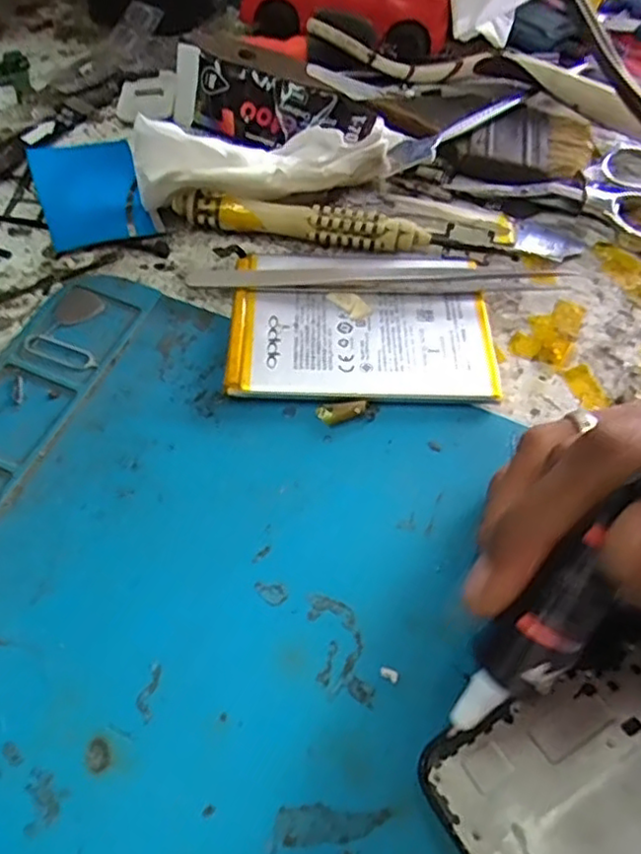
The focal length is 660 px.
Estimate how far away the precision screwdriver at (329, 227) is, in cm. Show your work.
Edge pixels: (170, 207), (451, 242)
True size parallel to the image plane ≈ 10.4 cm
Size in the image = √((451 − 170)² + (242 − 207)²) = 283 px
Depth = focal length × true size ÷ size in the image = 660 × 10.4 ÷ 283 = 24.3 cm
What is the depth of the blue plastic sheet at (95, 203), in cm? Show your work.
Edge pixels: (52, 244), (163, 224)
True size parallel to the image plane ≈ 4.3 cm
Size in the image = √((163 − 52)² + (244 − 224)²) = 113 px
Depth = focal length × true size ÷ size in the image = 660 × 4.3 ÷ 113 = 25.1 cm
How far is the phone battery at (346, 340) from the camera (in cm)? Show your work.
Edge pixels: (227, 345), (495, 348)
True size parallel to the image plane ≈ 9.0 cm
Size in the image = √((495 − 227)² + (348 − 345)²) = 268 px
Depth = focal length × true size ÷ size in the image = 660 × 9.0 ÷ 268 = 22.2 cm
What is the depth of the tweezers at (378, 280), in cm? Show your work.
Edge pixels: (192, 272), (527, 280)
True size parallel to the image plane ≈ 11.8 cm
Size in the image = √((527 − 192)² + (280 − 272)²) = 335 px
Depth = focal length × true size ÷ size in the image = 660 × 11.8 ÷ 335 = 23.2 cm
